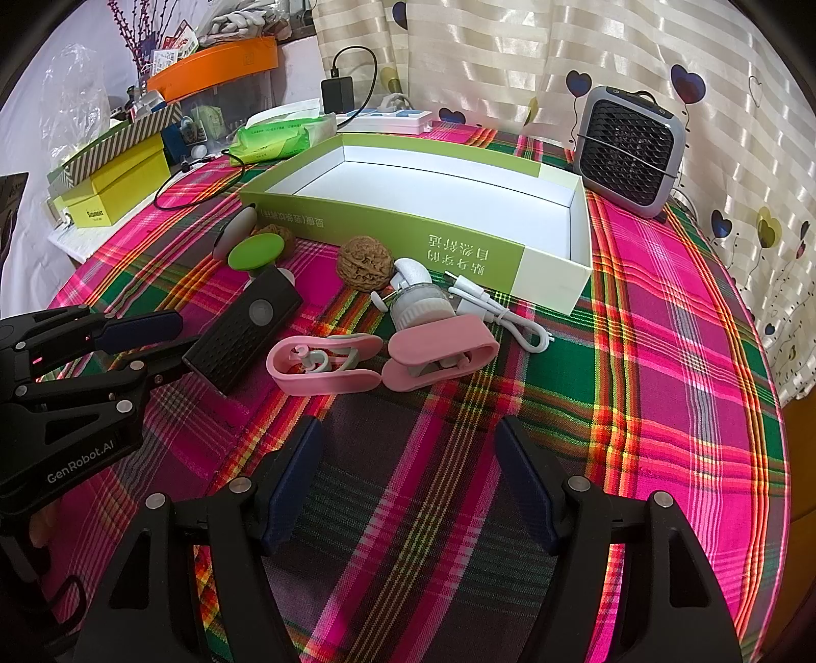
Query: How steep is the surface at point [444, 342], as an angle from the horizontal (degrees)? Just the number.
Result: 6
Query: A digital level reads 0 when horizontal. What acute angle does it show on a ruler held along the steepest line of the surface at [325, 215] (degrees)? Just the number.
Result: 88
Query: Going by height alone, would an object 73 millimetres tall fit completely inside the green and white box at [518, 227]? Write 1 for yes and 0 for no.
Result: 0
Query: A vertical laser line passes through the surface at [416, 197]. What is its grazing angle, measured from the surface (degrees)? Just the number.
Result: 89
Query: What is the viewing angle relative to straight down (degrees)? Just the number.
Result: 39
